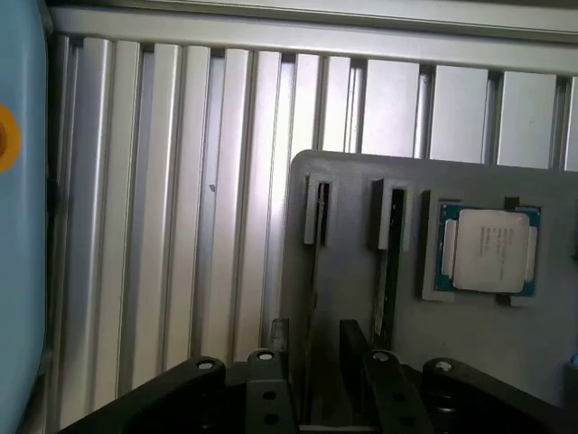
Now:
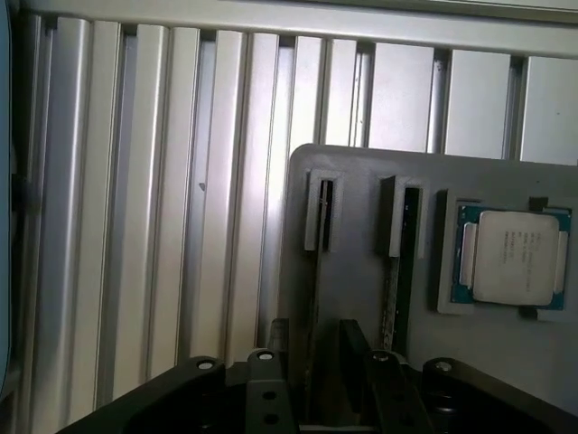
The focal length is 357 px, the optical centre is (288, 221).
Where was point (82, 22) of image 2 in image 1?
[106, 42]
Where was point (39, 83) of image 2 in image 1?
[66, 97]
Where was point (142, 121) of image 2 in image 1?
[158, 130]
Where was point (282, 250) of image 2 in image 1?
[284, 245]
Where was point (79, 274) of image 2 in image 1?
[102, 267]
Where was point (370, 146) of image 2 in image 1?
[363, 151]
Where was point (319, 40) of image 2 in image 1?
[317, 57]
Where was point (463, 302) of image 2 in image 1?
[445, 290]
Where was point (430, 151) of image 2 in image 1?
[416, 156]
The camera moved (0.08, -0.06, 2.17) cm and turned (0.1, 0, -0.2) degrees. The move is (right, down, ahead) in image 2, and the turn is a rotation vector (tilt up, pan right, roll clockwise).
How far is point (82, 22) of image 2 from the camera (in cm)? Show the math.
Match in image 1: (106, 42)
Lens distortion: small
Without the rotation = (106, 42) rotated by (-0.1, 0, 0.2) degrees = (107, 42)
Shift in x = 107 - 82 = 25 px
Pixels from centre = 107 - 288 = -181 px
Depth = (focal length * move right - pixels from centre * move ahead) / shift = (357 * 0.08 - (-181) * 2.17) / 25 = (28.56 - (-392.77)) / 25 = 421.33 / 25 = 16.9 cm
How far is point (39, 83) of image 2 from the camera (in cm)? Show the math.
Match in image 1: (66, 97)
Lens distortion: small
Without the rotation = (66, 97) rotated by (-0.1, 0, 0.2) degrees = (67, 97)
Shift in x = 67 - 39 = 28 px
Pixels from centre = 67 - 288 = -221 px
Depth = (focal length * move right - pixels from centre * move ahead) / shift = (357 * 0.08 - (-221) * 2.17) / 28 = (28.56 - (-479.57)) / 28 = 508.13 / 28 = 18.1 cm
